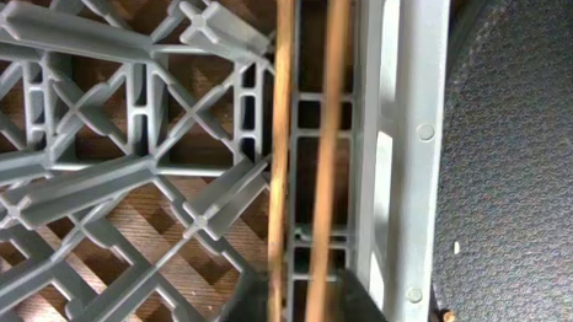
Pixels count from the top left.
Where is the brown chopsticks at <279, 112> left-right relative to the gripper fingers, and how far in inches? 0.4 inches to the left
what's the forward distance to the brown chopsticks at <279, 112> from the fingertips along the tool axis
Give it in inches. 3.5 inches
To point my fingers straight at the brown chopsticks at <279, 112>, up or down in my image? up
